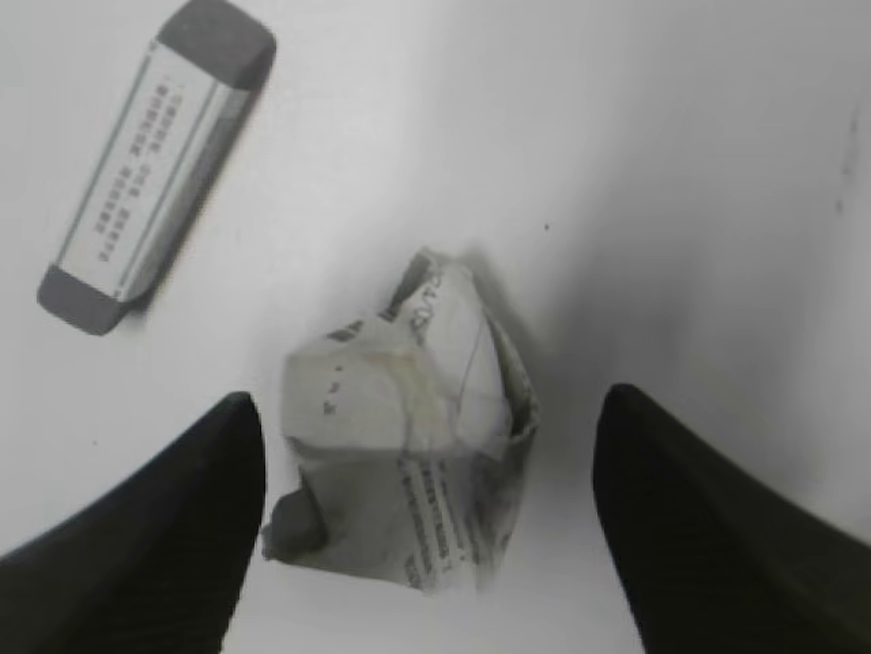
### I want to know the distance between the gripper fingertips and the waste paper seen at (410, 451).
Approx. 0.7 in

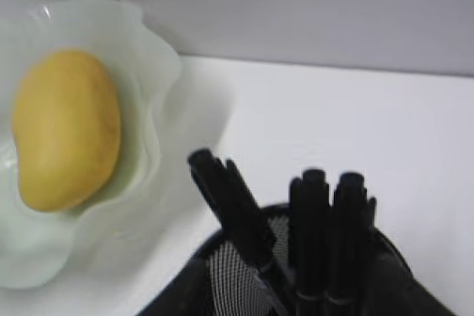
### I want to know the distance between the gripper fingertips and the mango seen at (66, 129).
Approx. 8.6 in

